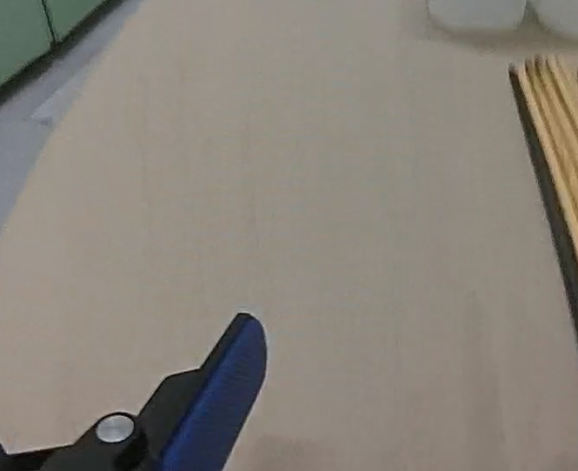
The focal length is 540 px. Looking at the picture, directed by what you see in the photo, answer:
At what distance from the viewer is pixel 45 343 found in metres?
0.19

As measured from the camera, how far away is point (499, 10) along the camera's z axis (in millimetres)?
296

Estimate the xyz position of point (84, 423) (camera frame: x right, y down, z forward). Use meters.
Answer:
(-0.074, 0.064, 0.167)

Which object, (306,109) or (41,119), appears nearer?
(306,109)

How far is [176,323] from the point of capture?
190 millimetres

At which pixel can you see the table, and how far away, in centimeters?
[270,147], 25.0 centimeters

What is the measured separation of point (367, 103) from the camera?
0.871 ft

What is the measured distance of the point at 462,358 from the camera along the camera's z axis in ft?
0.54

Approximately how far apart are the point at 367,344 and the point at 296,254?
0.05m

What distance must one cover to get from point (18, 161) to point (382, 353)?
3.992 feet

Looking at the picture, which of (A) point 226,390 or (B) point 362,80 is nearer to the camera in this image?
(A) point 226,390

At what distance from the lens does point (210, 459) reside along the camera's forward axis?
0.09 metres

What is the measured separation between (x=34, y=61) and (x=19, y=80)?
0.10 meters

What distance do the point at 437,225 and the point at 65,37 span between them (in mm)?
1727

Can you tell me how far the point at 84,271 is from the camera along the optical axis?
212mm

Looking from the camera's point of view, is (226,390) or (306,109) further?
(306,109)

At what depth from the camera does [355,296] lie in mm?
188

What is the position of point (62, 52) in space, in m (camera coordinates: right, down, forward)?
(-0.753, -0.532, 1.516)
